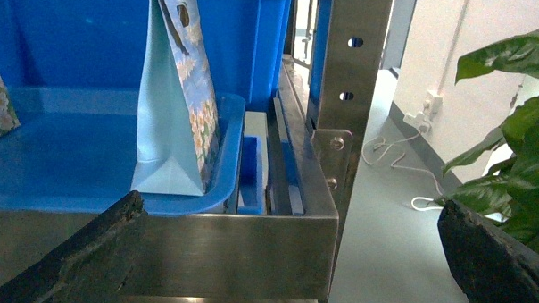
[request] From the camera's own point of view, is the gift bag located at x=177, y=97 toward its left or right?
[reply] left
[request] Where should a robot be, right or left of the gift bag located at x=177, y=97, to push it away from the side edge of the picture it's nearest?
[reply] left
